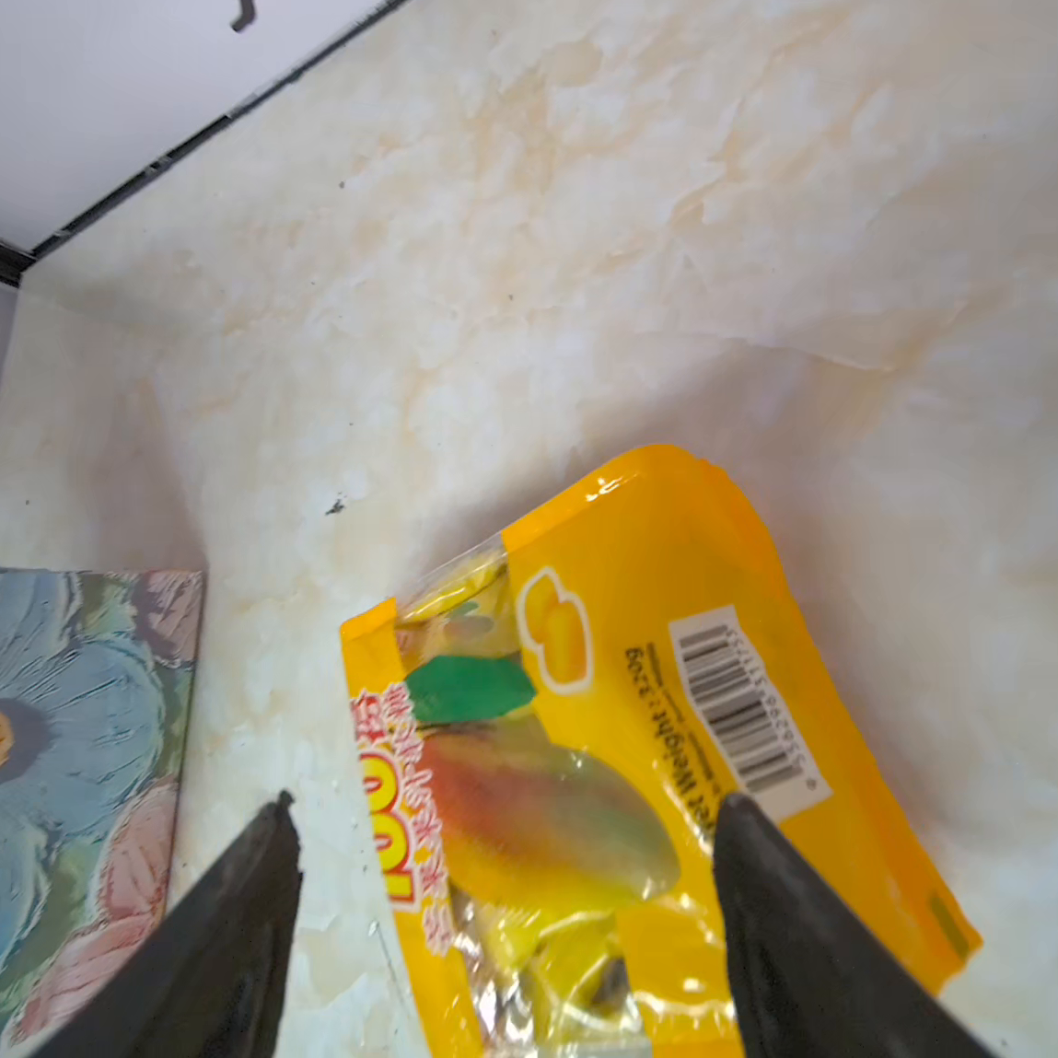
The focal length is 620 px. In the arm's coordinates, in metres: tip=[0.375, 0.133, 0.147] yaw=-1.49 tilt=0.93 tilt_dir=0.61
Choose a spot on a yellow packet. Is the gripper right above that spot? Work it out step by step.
Yellow packet: pixel (548, 789)
Going straight down, the gripper lands at: (642, 781)
Gap right in the picture ≈ -0.026 m
Gap up in the picture ≈ -0.004 m
Picture right, in the arm's axes = (cos(yaw), sin(yaw)) = (cos(-1.49), sin(-1.49)) = (0.081, -0.997)
Picture up, in the arm's axes = (-sin(yaw), cos(yaw)) = (0.997, 0.081)
Move = gap right × picture right + gap up × picture up = -0.026 × (0.081, -0.997) + (-0.004) × (0.997, 0.081) = (-0.006, 0.026) m
New position = tip + move = (0.375, 0.133) + (-0.006, 0.026) = (0.369, 0.159) m
Distance to move = √((-0.006)² + 0.026²) = 0.027 m
Lined up (within 0.02 m)? 0.027 ≥ 0.02, so no
